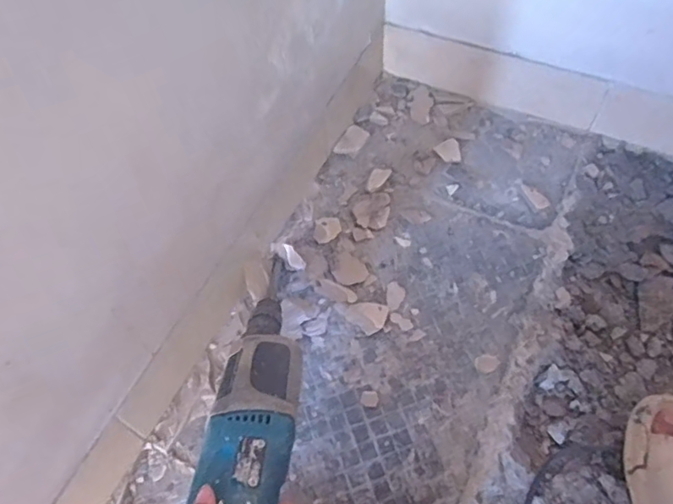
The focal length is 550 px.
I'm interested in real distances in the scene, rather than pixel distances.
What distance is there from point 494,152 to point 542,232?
158 mm

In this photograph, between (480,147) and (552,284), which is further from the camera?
(480,147)

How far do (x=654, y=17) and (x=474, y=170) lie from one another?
0.303 metres

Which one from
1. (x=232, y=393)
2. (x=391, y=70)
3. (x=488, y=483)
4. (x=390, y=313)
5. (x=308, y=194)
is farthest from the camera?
(x=391, y=70)

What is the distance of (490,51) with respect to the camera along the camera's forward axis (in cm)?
86.0

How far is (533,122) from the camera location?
2.990 feet

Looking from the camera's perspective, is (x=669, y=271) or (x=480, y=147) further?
(x=480, y=147)

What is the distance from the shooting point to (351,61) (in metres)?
0.819

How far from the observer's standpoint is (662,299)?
2.468 ft

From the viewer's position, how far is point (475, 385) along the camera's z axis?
2.285 feet

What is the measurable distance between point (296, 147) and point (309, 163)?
2.83 inches

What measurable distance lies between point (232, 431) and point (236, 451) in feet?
0.072

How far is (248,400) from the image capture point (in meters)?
0.555

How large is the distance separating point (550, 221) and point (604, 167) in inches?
5.85

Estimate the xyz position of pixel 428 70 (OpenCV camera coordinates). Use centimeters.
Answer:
(15.5, -30.6, 93.3)

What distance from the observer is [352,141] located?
90.8 cm

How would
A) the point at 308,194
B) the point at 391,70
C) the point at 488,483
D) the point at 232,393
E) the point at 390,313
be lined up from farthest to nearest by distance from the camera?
1. the point at 391,70
2. the point at 308,194
3. the point at 390,313
4. the point at 488,483
5. the point at 232,393

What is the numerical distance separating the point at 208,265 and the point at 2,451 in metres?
0.282

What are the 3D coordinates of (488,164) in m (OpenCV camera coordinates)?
(0.240, -0.138, 0.876)

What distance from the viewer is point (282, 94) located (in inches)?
26.63

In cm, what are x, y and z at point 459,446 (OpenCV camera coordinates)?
(14.6, 23.1, 65.8)

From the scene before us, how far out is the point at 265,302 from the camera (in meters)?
0.701
